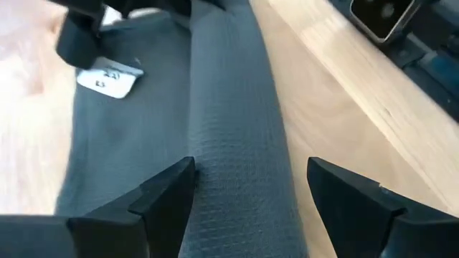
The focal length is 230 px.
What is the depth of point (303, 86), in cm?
18.6
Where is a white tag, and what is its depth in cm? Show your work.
Pixel: (107, 77)
Edges: (103, 94), (115, 61)
Size in the image = sqrt((115 - 103)^2 + (94 - 61)^2) = 35 px
Actual size: about 3.1 cm
Distance = focal length * actual size / size in the image = 230 * 3.1 / 35 = 20.4 cm
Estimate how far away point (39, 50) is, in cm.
26.2
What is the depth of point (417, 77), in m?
0.171
